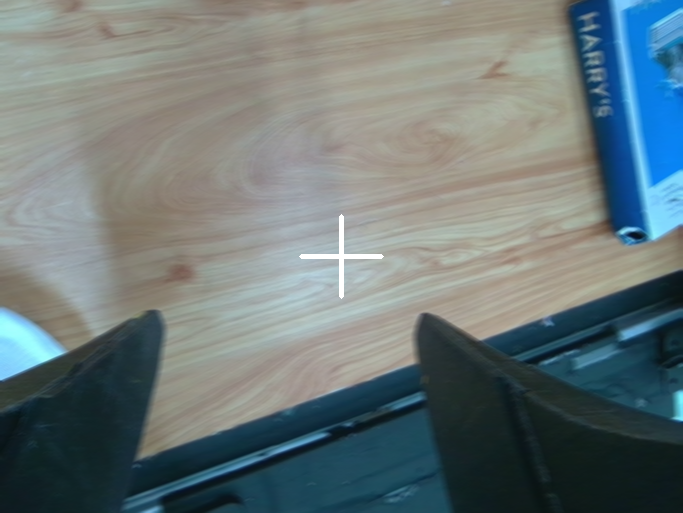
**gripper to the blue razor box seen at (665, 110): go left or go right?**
right

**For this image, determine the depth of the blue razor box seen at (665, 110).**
35.2 centimeters

